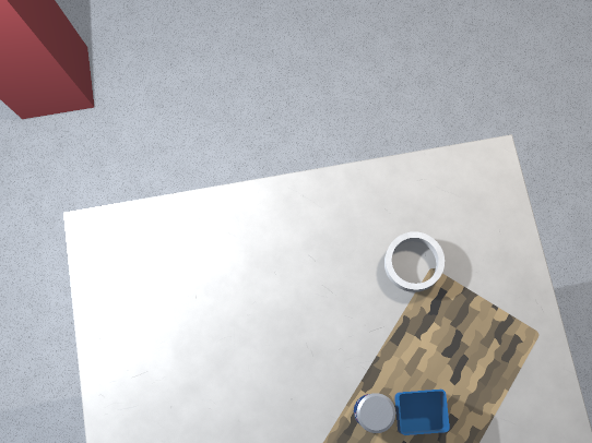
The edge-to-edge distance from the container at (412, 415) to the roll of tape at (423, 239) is 158 mm.
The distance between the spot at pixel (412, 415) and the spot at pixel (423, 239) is 280 mm.
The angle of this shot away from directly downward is 17°.
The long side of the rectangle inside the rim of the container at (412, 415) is 69 mm.
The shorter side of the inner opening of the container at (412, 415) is 58 mm.
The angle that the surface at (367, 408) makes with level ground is 1°.
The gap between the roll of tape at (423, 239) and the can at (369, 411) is 174 mm.
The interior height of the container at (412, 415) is 39 mm.
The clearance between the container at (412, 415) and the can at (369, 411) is 13 mm.
